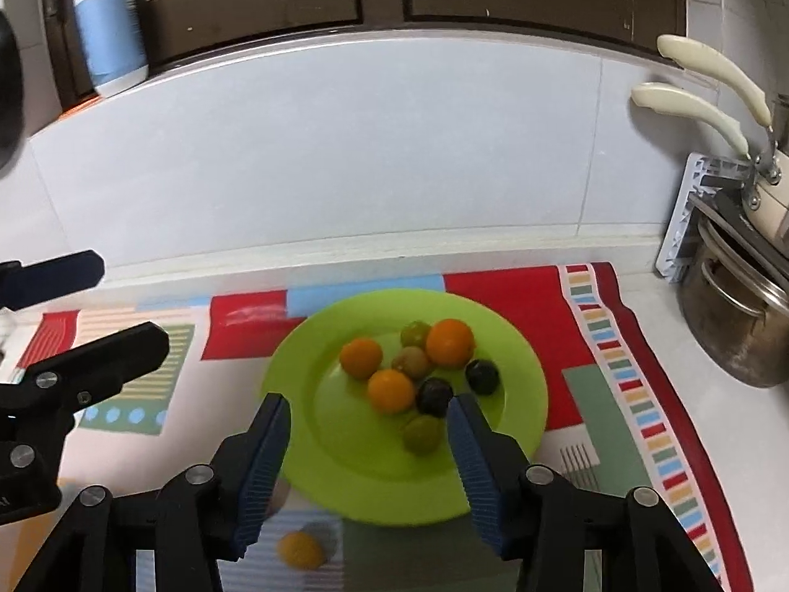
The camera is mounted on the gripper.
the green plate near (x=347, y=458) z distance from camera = 9.8 inches.
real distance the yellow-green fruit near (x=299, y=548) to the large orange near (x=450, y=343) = 7.0 inches.
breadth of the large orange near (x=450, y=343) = 1.5 inches.
